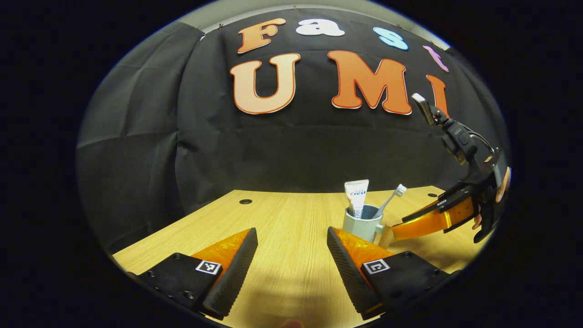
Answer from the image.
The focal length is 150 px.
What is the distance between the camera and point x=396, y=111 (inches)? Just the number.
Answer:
18.6
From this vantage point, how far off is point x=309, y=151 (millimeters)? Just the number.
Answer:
583
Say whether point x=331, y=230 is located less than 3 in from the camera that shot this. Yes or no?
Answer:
no
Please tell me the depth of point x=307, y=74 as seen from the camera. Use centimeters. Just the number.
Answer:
46.5
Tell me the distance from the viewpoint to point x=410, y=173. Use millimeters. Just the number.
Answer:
570
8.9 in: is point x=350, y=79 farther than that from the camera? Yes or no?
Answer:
yes
